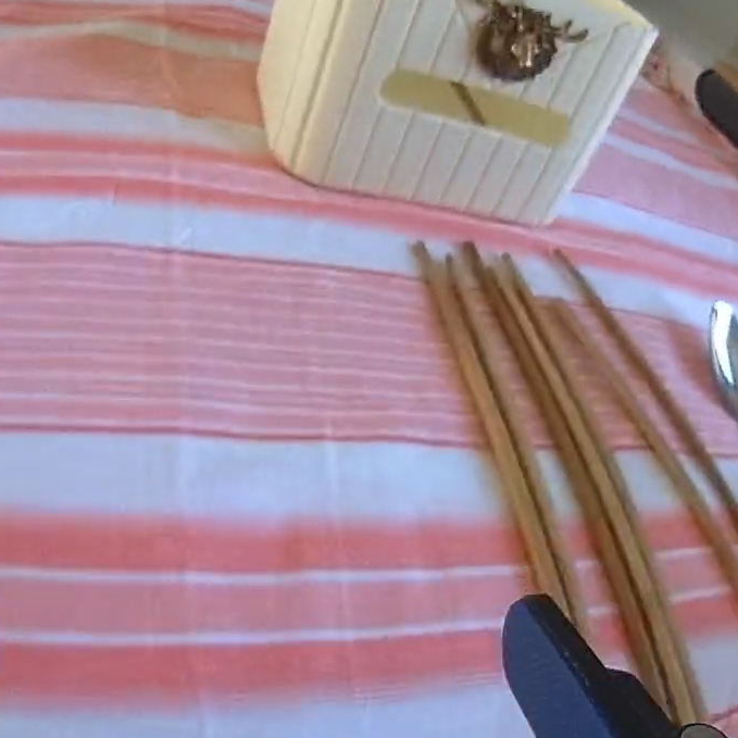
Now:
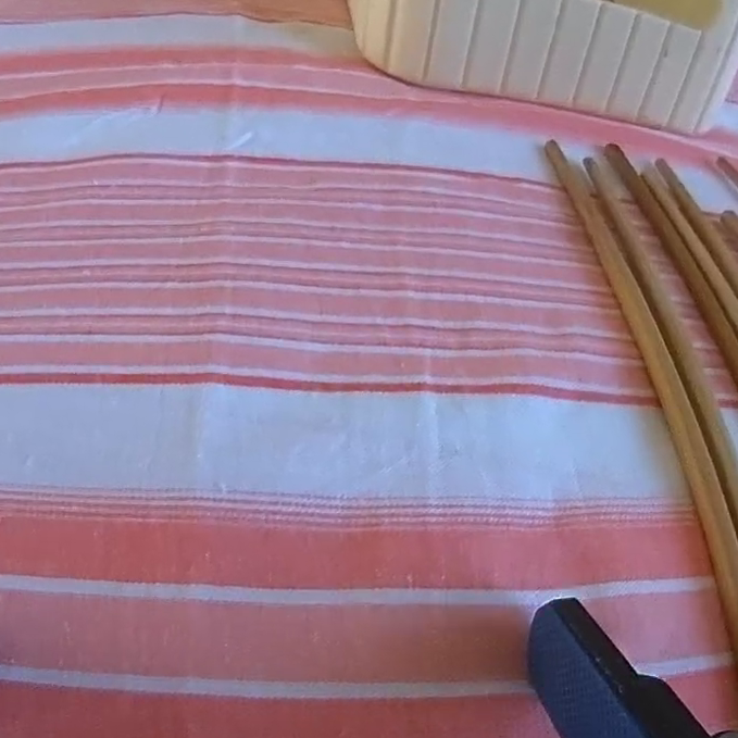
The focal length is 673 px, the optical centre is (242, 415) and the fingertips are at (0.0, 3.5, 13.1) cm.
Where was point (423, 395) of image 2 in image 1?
[325, 442]
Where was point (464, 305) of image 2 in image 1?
[352, 377]
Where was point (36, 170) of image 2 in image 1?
[20, 249]
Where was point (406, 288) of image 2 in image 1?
[310, 364]
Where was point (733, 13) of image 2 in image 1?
[583, 131]
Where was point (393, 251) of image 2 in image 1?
[300, 335]
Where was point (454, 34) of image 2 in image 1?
[351, 149]
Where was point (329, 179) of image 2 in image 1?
[252, 273]
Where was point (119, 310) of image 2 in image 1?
[104, 375]
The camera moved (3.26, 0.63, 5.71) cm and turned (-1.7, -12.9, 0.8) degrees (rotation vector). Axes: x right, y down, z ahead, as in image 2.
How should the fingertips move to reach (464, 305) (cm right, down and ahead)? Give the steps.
Match in image 1: (352, 377)
Lens distortion: too large to triangulate
Depth ≈ 15.3 cm
Right of the camera ≈ 5.3 cm
Down from the camera ≈ -2.6 cm
Offset = (right, down, depth) - fingertips = (5.3, -2.6, 15.3) - (0.0, 3.5, 13.1) = (5.3, -6.1, 2.2) cm
Would closing now pinch that exact spot? no
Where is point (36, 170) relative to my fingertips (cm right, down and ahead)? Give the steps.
Match in image 1: (20, 249)
Lens distortion: large, but it mostly cancels out here
Corrected for the turn = (20, 249) rotated by (1.7, 12.9, -0.8) degrees = (176, 238)
Shift in x = 176 - 36 = 140 px
Pixels from centre = 176 - 242 = -66 px
Depth = (focal length × move right - pixels from centre × move ahead) / shift = (673 × 3.26 - (-66) × 5.71) / 140 = (2193.98 - (-376.86)) / 140 = 2570.84 / 140 = 18.4 cm
Right of the camera ≈ -6.1 cm
Down from the camera ≈ -7.3 cm
Offset = (right, down, depth) - fingertips = (-6.1, -7.3, 18.4) - (0.0, 3.5, 13.1) = (-6.1, -10.8, 5.3) cm
Would closing now pinch that exact spot? no
